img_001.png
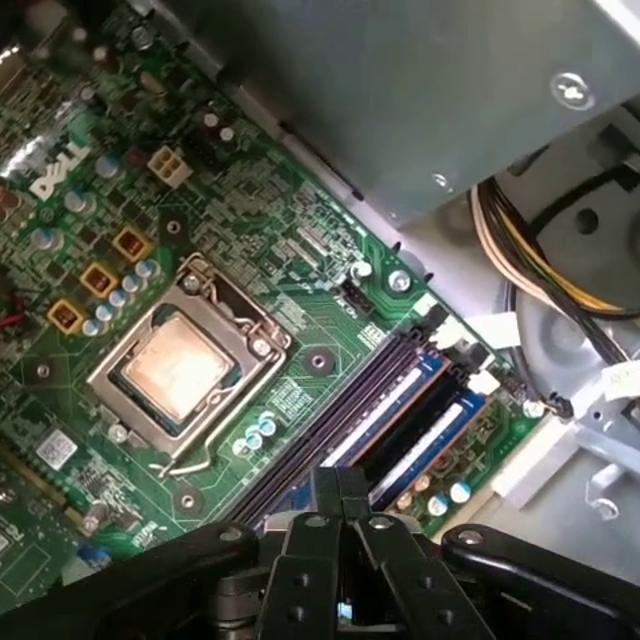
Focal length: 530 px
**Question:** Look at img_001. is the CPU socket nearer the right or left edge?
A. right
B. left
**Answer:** B.

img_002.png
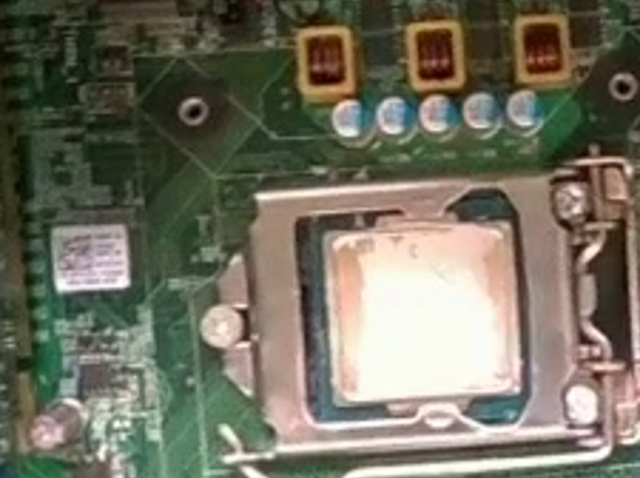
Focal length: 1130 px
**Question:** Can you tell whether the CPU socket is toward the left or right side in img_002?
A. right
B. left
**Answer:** A.

